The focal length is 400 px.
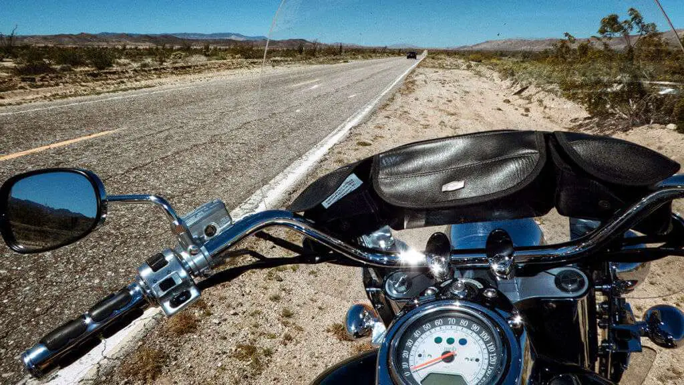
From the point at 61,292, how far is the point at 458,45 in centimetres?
296

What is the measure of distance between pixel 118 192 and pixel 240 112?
15.3 ft

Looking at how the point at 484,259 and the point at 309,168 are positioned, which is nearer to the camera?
the point at 484,259

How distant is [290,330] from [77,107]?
9.53m

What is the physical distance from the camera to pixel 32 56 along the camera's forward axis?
1978 centimetres

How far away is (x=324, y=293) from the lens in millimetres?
2814

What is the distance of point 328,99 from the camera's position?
3.92 metres

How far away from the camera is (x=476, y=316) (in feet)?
2.97

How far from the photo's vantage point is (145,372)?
2148 millimetres

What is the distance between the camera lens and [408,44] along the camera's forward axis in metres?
1.47

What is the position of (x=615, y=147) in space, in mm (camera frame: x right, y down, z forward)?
(740, -122, 1088)

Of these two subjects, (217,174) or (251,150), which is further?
(251,150)

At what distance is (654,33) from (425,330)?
44.5 inches

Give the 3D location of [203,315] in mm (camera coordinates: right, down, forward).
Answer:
(-895, 791, 2596)

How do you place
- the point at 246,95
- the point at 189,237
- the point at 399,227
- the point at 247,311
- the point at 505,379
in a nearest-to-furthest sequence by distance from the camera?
the point at 505,379, the point at 189,237, the point at 399,227, the point at 247,311, the point at 246,95

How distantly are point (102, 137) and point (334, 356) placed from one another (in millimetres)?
6046

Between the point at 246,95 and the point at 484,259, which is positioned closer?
the point at 484,259

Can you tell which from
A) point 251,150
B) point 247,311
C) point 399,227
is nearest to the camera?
point 399,227

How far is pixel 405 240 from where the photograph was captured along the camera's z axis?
1424 mm

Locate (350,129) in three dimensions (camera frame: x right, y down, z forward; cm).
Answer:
(12, -92, 584)

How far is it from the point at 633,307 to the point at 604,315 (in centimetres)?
191

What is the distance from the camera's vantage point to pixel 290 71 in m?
2.28

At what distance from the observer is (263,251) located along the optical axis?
10.8ft
